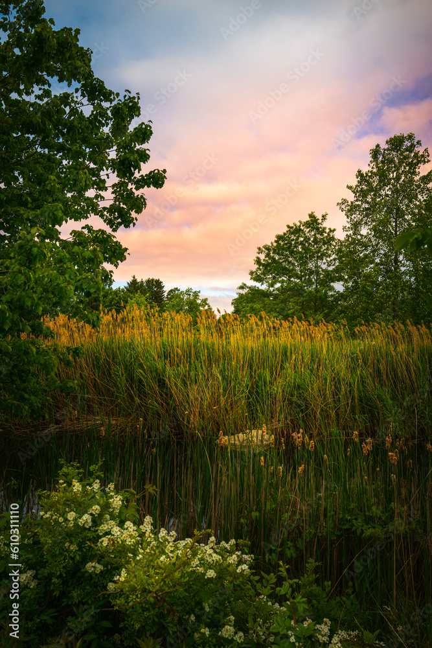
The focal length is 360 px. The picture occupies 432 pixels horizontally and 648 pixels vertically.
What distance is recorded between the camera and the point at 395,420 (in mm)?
4512

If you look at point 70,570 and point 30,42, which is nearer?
point 70,570

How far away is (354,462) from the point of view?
130 inches

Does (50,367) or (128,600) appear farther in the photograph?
(50,367)

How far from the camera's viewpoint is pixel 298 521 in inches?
105

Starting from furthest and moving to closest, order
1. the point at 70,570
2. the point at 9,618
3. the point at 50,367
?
the point at 50,367, the point at 70,570, the point at 9,618

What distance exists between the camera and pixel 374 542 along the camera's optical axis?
2.43m

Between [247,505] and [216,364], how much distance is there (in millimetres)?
2780

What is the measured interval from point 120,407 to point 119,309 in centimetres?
512

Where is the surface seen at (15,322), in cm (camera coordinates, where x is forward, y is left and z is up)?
(326, 184, 1)

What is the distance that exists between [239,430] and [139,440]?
1306 mm

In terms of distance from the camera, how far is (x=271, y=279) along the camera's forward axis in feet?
77.6

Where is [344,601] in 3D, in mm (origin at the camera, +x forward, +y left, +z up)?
(1872, -679, -1462)

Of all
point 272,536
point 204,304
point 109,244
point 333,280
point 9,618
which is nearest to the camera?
point 9,618

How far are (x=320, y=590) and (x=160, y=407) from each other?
10.8ft

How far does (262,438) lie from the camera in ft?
11.7

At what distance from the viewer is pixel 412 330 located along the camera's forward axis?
6.70m

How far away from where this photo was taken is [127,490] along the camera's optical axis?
2.19 metres

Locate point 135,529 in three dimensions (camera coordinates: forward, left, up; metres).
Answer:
(1.75, 0.40, -1.01)

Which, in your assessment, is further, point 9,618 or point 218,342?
point 218,342

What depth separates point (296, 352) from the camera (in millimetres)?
6102

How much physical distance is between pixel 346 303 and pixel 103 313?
1173 cm

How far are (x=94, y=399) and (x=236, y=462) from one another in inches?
113
